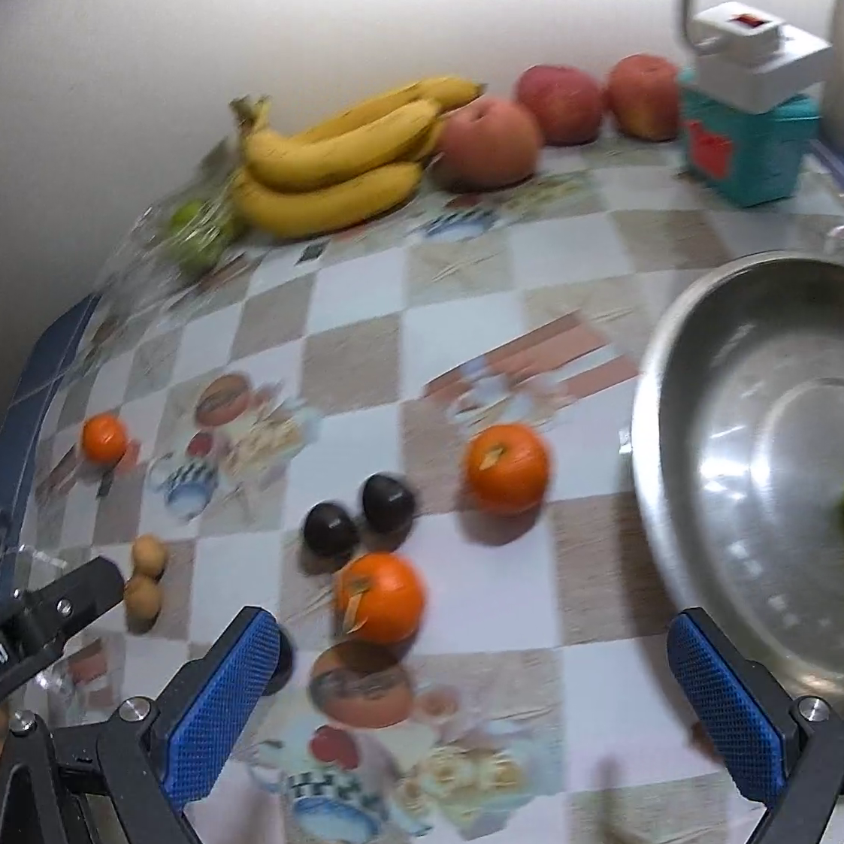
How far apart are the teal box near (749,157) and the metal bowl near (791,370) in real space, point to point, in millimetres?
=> 146 mm
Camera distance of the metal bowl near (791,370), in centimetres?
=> Roughly 18.5 cm from the viewpoint.
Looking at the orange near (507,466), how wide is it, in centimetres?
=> Roughly 3.3 cm.
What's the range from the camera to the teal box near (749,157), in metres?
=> About 0.193 m.
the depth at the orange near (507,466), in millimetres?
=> It's about 174 mm away.
